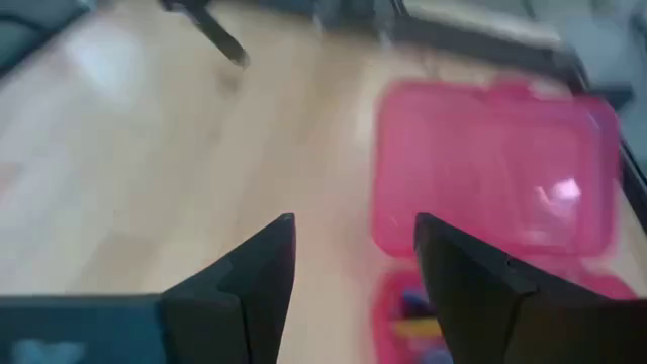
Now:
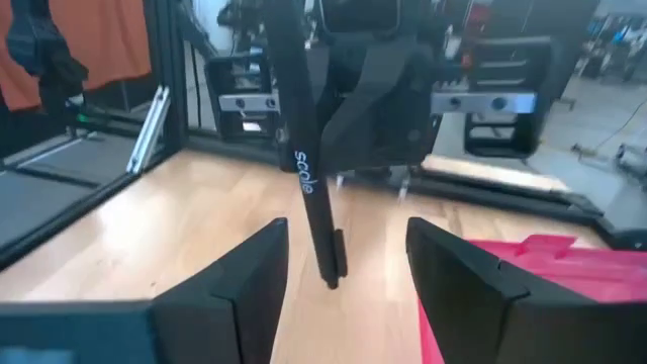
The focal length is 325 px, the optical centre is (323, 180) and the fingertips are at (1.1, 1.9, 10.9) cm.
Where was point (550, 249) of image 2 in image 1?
[514, 98]
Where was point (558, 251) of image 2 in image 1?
[522, 100]
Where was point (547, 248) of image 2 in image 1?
[511, 96]
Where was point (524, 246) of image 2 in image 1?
[489, 93]
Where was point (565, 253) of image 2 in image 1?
[528, 102]
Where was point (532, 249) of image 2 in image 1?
[497, 96]
